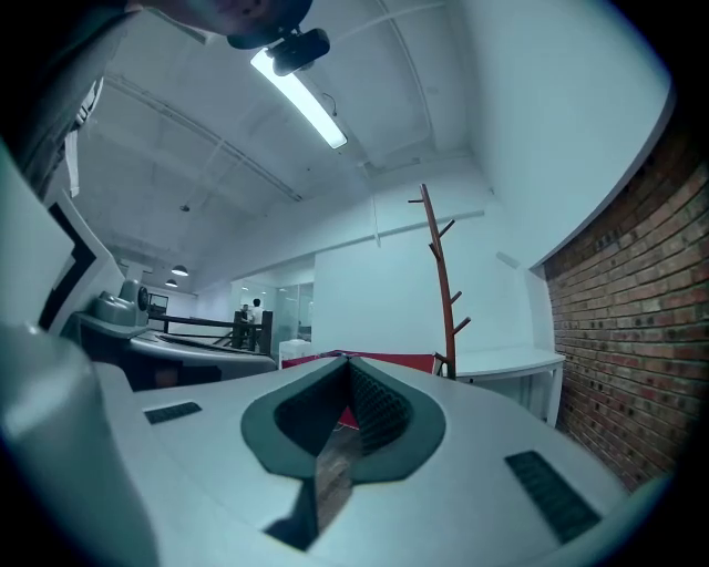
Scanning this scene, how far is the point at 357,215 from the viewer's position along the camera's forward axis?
218.5 cm

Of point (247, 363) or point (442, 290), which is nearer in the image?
point (247, 363)

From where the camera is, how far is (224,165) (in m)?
2.053

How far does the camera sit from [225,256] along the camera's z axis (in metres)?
4.169

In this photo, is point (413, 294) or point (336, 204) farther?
point (336, 204)

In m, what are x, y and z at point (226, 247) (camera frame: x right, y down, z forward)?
(-3.714, -0.971, 4.295)

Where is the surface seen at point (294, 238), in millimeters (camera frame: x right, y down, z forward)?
(-967, -704, 2726)

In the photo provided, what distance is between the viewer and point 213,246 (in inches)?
170.93

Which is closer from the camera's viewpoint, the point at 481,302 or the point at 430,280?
the point at 481,302

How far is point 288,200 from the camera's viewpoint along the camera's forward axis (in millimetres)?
3030

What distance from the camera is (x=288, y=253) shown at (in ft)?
8.913

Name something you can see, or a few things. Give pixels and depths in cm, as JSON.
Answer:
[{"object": "coat rack", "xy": [442, 288], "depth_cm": 58.6}]

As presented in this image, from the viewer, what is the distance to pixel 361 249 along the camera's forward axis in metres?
2.076

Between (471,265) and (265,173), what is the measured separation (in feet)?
10.193

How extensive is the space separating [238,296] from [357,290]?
141.07 inches

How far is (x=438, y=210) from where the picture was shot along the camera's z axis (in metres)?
1.655

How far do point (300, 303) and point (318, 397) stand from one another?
125.33 inches

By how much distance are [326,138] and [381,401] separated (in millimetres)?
2031
